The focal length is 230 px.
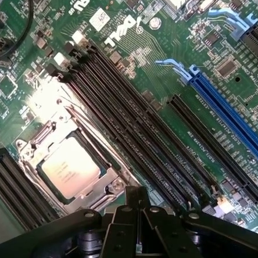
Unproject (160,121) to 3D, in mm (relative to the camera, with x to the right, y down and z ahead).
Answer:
(22, -5, 164)

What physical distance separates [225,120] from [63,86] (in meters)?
0.12

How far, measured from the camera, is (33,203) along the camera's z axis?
0.656ft

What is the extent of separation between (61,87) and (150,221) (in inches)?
5.06

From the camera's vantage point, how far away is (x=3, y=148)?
203 mm

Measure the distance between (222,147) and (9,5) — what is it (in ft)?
0.66

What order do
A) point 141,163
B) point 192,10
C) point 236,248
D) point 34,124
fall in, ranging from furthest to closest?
point 34,124, point 141,163, point 192,10, point 236,248

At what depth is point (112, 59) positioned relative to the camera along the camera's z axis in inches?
6.65

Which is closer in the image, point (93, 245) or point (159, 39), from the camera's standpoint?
point (93, 245)

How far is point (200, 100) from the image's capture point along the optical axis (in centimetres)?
16.0

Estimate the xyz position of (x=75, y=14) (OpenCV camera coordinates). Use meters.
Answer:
(-0.041, -0.087, 0.173)

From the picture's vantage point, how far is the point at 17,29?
18.6 cm

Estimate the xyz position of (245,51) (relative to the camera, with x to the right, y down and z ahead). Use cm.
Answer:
(7.4, -4.9, 15.1)

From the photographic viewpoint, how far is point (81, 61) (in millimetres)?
172

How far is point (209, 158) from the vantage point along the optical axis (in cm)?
16.3

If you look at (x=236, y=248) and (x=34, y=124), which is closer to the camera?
(x=236, y=248)

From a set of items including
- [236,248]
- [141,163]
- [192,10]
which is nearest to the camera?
[236,248]

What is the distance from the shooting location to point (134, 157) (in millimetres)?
171

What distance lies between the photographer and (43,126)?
188 millimetres

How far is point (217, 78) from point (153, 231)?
11.1 cm

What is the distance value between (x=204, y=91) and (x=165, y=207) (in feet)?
0.29

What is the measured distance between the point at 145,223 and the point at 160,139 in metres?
0.07

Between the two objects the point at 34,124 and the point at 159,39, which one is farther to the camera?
the point at 34,124
